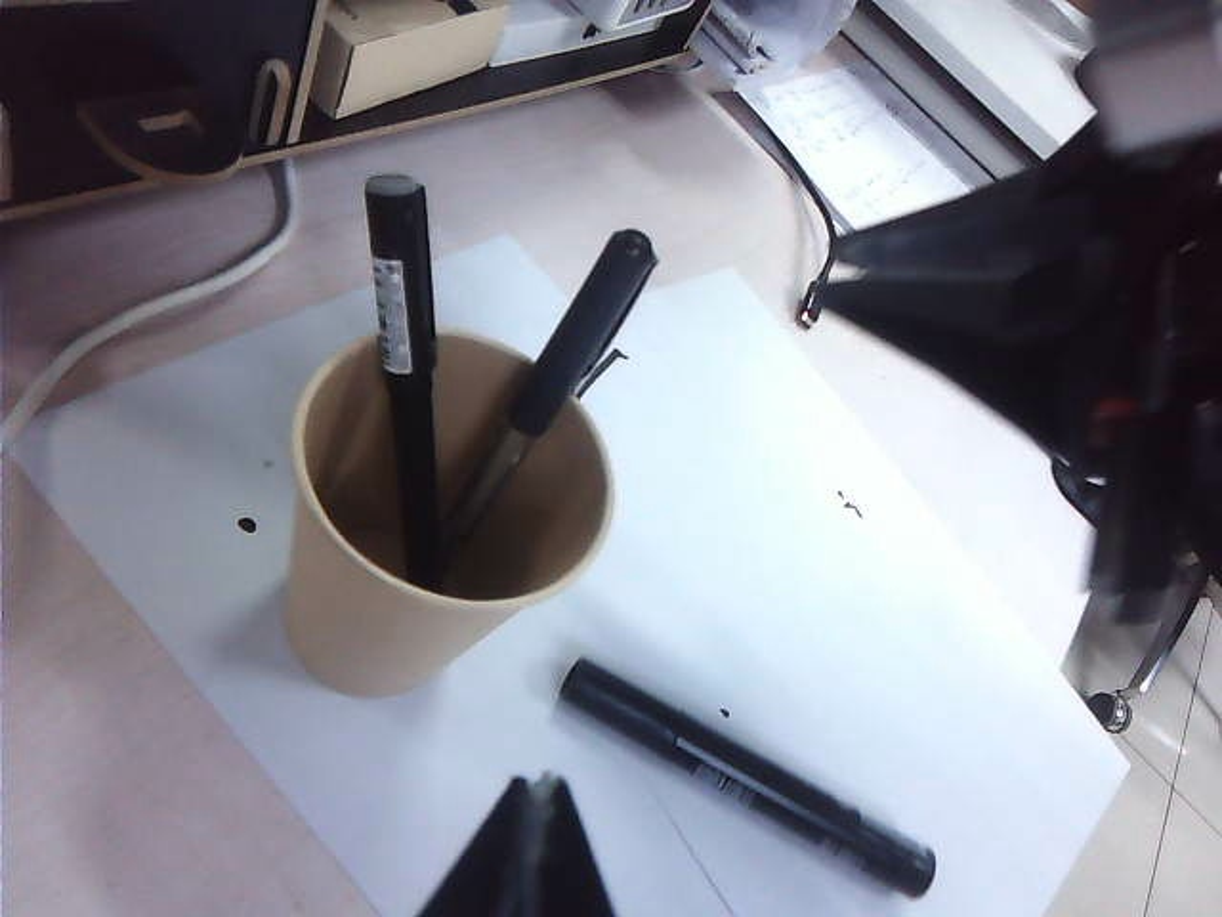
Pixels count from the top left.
Which way should the wrist camera pan, right or left, to bring the beige paper cup to the middle of the image?
left
Suppose the arm on whichever side of the frame is closer handles the beige paper cup. Is that the left-side arm?
yes
